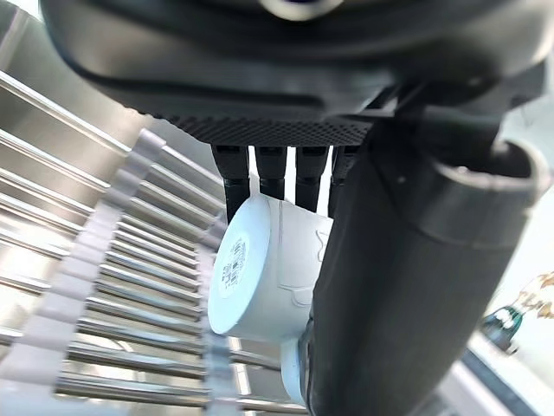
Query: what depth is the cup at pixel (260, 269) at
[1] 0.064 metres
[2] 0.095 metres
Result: 2
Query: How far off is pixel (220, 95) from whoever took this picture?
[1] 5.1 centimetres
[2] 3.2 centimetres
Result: 1
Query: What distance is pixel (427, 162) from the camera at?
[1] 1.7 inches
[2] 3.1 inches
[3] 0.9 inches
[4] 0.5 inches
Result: 1
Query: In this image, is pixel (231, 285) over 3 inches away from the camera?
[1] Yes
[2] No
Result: 1
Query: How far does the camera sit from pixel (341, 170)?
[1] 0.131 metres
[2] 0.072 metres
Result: 1
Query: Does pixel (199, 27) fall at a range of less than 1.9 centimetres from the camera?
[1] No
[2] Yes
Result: 1
